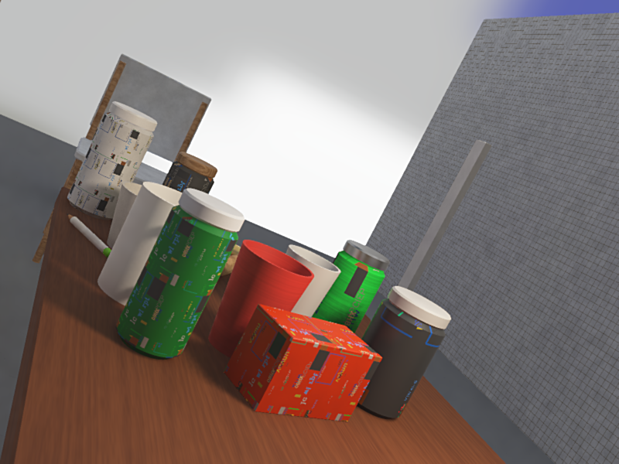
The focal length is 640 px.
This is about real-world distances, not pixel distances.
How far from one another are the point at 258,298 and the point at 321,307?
0.609 ft

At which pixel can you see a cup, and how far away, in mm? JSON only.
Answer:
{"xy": [255, 289], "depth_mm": 619}

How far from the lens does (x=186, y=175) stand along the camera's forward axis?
0.934 metres

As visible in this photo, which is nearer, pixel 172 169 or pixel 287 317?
pixel 287 317

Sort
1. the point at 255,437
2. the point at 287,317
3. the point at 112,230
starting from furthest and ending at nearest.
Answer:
1. the point at 112,230
2. the point at 287,317
3. the point at 255,437

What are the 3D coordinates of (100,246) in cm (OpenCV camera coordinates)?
(-24.2, 1.7, 74.9)

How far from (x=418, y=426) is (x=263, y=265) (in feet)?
0.872

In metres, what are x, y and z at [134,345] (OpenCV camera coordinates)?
(-0.148, 0.095, 0.543)

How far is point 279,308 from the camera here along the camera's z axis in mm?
630

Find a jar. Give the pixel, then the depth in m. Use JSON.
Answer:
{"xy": [353, 285], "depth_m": 0.779}

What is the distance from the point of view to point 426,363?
26.62 inches

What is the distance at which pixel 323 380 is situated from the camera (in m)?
0.583

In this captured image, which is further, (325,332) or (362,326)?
(362,326)

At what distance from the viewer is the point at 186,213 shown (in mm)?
534

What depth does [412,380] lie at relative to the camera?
673mm

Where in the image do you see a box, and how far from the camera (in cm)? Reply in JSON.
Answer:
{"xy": [300, 366], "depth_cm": 55.9}

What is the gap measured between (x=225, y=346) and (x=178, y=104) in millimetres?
2341

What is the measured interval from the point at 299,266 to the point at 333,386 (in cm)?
14.1

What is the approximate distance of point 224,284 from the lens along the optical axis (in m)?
0.871

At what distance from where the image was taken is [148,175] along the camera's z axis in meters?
2.618
